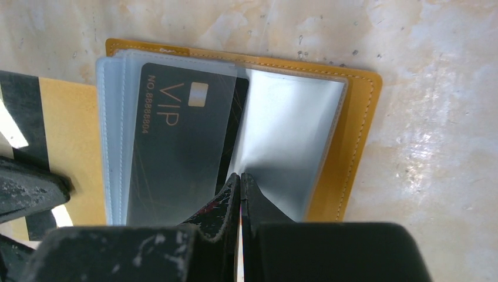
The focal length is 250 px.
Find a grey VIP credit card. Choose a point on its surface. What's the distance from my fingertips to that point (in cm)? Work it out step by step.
Where the fingertips would meet: at (242, 177), depth ~ 14.9 cm
Grey VIP credit card: at (187, 116), depth ~ 13.8 cm
Forward = object depth - fingertip depth = 13.8 - 14.9 = -1.1 cm
Right of the fingertips ~ -3.0 cm
Down from the fingertips ~ -3.5 cm
Straight-line distance = sqrt(forward**2 + right**2 + down**2) = sqrt((-1.1)**2 + (-3.0)**2 + (-3.5)**2) = 4.7 cm
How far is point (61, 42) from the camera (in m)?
0.186
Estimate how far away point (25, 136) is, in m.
0.104
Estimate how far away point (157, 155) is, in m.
0.144
